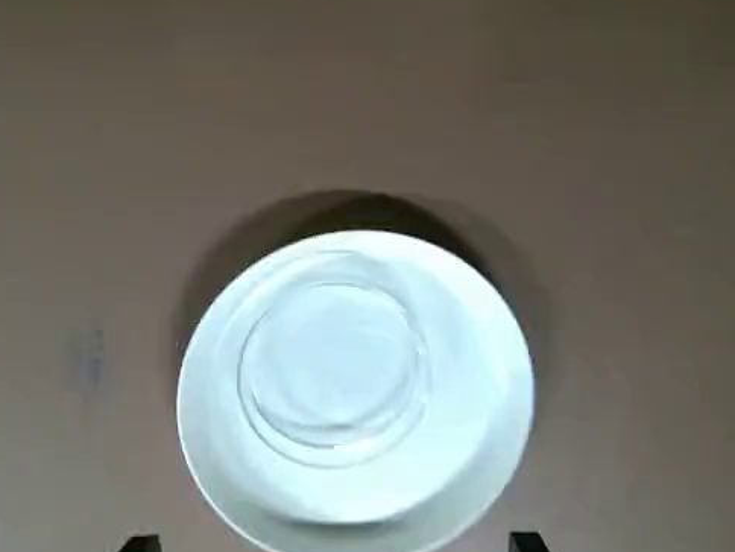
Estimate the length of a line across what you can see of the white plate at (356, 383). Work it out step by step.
Actual span ≈ 18.6 cm
Edge pixels: (178, 399), (532, 399)
Span in the image = 532 - 178 = 354 px
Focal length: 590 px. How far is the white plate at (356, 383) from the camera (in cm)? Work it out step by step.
Depth = focal length · actual span / span in the image = 590 · 18.6 / 354 = 31.0 cm
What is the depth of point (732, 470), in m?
0.365
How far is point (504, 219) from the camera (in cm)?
30.8
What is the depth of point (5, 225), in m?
0.279
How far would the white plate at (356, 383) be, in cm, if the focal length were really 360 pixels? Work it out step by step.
Depth = focal length · actual span / span in the image = 360 · 18.6 / 354 = 18.9 cm
